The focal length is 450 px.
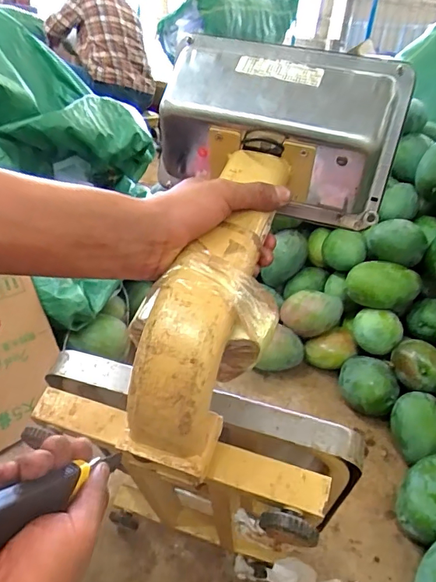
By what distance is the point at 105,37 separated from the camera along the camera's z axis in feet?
6.816

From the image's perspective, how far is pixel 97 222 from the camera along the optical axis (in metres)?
0.307

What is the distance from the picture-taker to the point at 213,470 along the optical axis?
1.155ft

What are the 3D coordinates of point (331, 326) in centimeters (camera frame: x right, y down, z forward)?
(24.8, 7.8, 98.2)

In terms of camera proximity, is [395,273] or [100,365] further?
[395,273]

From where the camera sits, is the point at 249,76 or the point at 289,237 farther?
the point at 289,237

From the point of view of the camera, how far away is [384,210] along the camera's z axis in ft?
3.447

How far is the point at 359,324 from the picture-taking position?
0.915 meters

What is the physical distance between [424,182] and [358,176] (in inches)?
29.84

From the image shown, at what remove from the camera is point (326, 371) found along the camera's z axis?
959mm

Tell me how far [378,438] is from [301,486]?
1.776 ft

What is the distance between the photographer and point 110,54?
6.855ft

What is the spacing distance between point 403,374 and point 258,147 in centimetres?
57.8

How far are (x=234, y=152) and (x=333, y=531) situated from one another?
0.553 meters

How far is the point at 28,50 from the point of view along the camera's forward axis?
100.9 cm

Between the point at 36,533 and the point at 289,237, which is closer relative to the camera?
the point at 36,533

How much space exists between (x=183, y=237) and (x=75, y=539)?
0.675 ft

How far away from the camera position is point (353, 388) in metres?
0.830

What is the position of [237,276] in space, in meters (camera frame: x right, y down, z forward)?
(0.014, -0.010, 0.330)

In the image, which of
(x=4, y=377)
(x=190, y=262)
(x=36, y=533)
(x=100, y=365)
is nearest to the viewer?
(x=36, y=533)

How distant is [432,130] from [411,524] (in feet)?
3.121

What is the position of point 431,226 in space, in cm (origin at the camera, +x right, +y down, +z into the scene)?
(48.5, -14.6, 101.8)

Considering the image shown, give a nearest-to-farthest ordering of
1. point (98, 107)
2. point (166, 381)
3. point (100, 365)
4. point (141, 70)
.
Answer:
point (166, 381)
point (100, 365)
point (98, 107)
point (141, 70)
